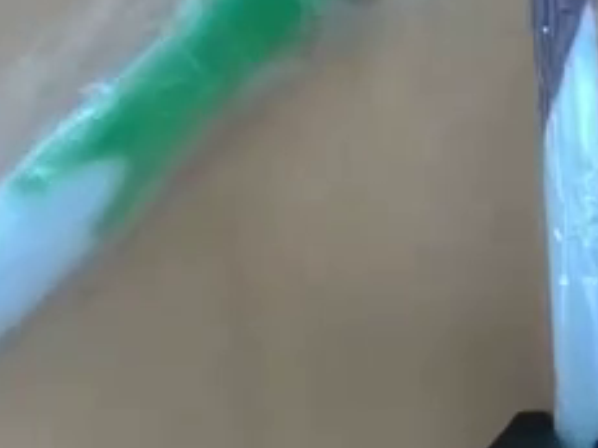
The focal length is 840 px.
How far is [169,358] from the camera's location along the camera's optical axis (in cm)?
12.5

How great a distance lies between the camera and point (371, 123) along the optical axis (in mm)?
112

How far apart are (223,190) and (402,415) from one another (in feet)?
0.128

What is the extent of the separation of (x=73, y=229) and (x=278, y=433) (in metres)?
0.039

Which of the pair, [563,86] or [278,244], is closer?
[563,86]

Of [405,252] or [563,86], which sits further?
[405,252]

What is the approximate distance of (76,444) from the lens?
0.430 ft

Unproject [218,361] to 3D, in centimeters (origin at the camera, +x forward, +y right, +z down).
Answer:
(12.2, -1.1, 1.9)

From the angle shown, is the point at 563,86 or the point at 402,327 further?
the point at 402,327

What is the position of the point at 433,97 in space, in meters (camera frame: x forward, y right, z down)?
(0.109, 0.017, -0.016)

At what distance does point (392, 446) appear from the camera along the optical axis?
114 mm

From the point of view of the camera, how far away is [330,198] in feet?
0.377

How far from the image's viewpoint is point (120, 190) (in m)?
0.121

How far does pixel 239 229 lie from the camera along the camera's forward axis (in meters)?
0.120

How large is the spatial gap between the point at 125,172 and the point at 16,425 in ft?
0.143

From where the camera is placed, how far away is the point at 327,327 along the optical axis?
116mm

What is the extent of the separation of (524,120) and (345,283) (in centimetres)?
3.2

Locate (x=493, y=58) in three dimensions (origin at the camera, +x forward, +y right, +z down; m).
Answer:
(0.106, 0.025, -0.021)

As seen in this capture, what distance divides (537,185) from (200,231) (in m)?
0.047

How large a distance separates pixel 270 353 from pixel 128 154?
32 millimetres

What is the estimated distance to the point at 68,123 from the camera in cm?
12.4
